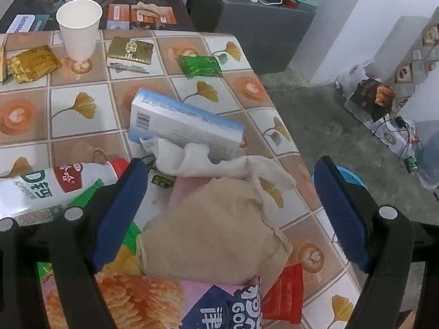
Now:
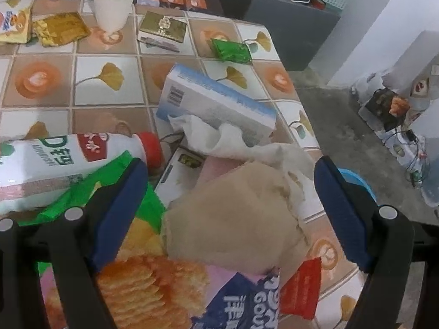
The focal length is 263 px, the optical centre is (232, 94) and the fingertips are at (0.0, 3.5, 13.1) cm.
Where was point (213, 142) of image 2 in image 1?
[179, 164]
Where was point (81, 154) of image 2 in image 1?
[58, 186]
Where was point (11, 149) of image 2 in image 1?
out of view
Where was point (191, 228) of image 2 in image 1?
[165, 247]
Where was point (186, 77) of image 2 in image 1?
[150, 101]
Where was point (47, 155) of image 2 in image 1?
[28, 190]
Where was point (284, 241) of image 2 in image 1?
[261, 250]
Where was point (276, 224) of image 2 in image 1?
[251, 236]
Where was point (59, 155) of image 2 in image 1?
[39, 189]
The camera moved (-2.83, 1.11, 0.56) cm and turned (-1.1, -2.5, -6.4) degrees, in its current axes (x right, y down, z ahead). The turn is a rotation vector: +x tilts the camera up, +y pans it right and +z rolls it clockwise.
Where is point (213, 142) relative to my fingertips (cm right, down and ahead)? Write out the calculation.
Match in image 1: (179, 164)
Lens distortion: small
Without the rotation = (179, 164) rotated by (1.1, 2.5, 6.4) degrees = (184, 152)
Disparity in x = 184 - 213 = -29 px
Pixels from centre = 184 - 232 = -48 px
Depth = (focal length * move right - pixels from centre * move ahead) / disparity = (263 * (-2.83) - (-48) * 0.56) / (-29) = (-744.29 - (-26.88)) / (-29) = -717.41 / (-29) = 24.7 cm
Right of the camera = (x - centre x) * depth / focal length = (213 - 232) * 24.7 / 263 = -1.8 cm
Down from the camera = (y - centre y) * depth / focal length = (142 - 94) * 24.7 / 263 = 4.5 cm
Offset = (right, down, depth) - fingertips = (-1.8, 4.5, 24.7) - (0.0, 3.5, 13.1) = (-1.8, 1.0, 11.6) cm
Between the fingers? no
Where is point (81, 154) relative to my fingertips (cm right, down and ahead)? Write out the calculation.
Match in image 1: (58, 186)
Lens distortion: too large to triangulate
Depth ≈ 18.9 cm
Right of the camera ≈ -12.6 cm
Down from the camera ≈ 4.9 cm
Offset = (right, down, depth) - fingertips = (-12.6, 4.9, 18.9) - (0.0, 3.5, 13.1) = (-12.6, 1.4, 5.8) cm
Between the fingers? no
